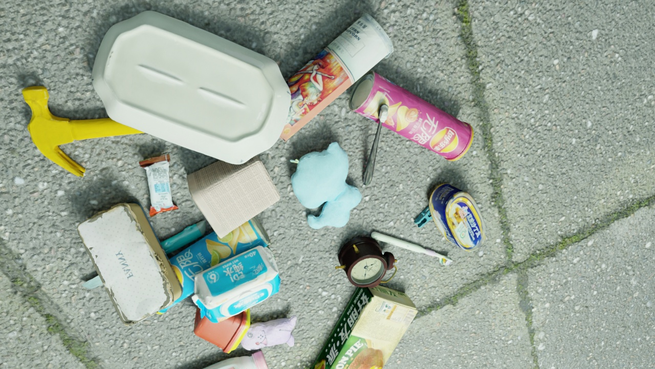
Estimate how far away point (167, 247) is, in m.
0.76
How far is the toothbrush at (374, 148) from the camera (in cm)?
76.3
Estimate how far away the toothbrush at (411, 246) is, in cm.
90.8
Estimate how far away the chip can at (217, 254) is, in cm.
76.4
